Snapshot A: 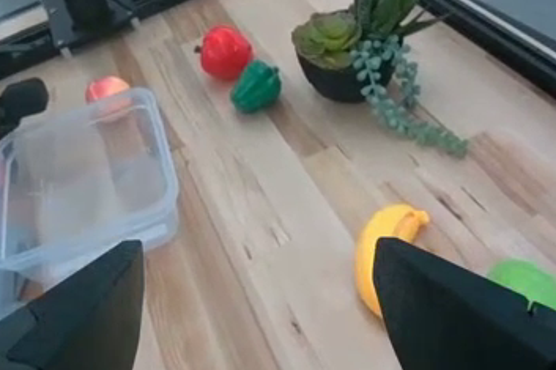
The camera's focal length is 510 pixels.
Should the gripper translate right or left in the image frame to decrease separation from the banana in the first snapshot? Right.
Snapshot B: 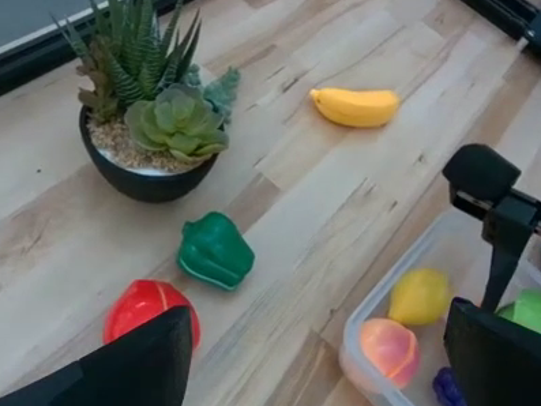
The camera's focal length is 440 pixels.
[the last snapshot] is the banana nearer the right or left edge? Right.
